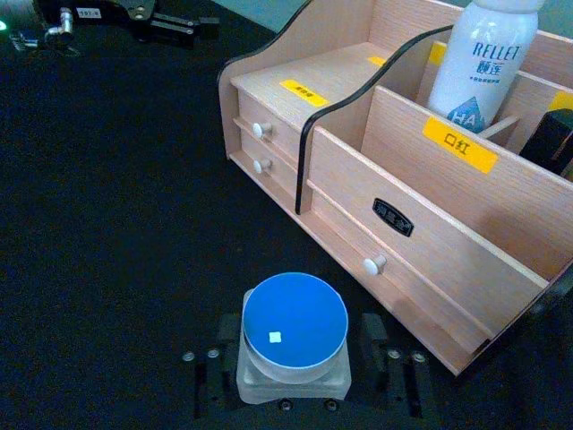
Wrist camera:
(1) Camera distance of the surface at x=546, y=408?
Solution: 20.3 cm
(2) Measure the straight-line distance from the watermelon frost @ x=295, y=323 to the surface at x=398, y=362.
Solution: 4.4 cm
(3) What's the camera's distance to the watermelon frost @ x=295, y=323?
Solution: 15.3 cm
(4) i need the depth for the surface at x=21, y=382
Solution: 20.7 cm
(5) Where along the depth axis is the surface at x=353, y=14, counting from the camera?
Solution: 34.5 cm
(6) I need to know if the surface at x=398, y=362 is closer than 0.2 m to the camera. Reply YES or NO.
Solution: YES
